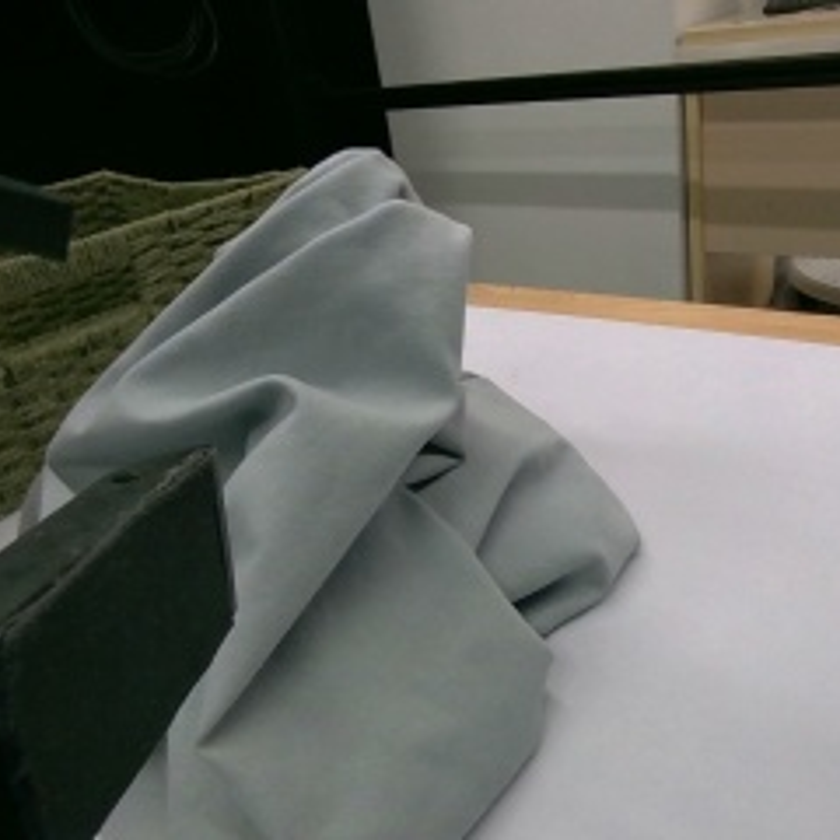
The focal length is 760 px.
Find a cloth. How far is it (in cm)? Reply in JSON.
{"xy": [432, 533], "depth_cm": 24.5}
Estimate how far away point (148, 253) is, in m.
0.438
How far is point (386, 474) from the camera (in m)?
0.216
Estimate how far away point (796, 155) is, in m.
1.441
